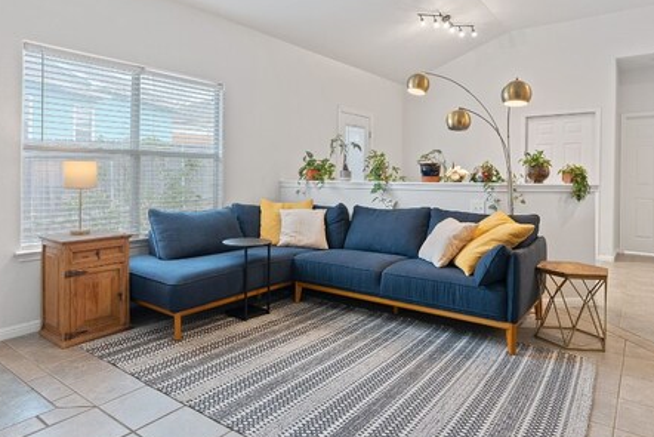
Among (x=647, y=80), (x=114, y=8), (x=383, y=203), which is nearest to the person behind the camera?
(x=114, y=8)

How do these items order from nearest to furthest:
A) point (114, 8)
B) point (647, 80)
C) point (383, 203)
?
point (114, 8), point (383, 203), point (647, 80)

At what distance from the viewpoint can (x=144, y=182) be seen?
3.97m

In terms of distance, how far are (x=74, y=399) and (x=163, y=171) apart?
87.5 inches

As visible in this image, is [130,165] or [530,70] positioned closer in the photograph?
[130,165]

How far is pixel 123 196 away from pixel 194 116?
1064 mm

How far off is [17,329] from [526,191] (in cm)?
421

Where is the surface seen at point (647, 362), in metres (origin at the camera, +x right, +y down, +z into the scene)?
(2.01, 0.89, 2.92)

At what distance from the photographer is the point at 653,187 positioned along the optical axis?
6484 millimetres

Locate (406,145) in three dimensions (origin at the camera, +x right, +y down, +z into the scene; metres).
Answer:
(1.38, -1.29, 7.81)

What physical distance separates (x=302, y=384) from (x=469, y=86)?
19.4 feet

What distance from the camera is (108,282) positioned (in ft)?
10.7

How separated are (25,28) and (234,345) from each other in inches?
106

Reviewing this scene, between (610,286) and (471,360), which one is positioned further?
(610,286)

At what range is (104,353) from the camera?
2962 millimetres

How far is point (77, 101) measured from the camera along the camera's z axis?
344cm

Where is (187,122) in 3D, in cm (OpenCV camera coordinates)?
(-137, -94, 428)

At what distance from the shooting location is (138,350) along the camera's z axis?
302 cm

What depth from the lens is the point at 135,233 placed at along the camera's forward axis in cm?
391

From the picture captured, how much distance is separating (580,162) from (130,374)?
6066 mm

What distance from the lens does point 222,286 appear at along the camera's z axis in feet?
11.3

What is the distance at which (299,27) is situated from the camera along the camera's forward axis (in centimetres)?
505

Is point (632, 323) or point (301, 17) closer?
point (632, 323)
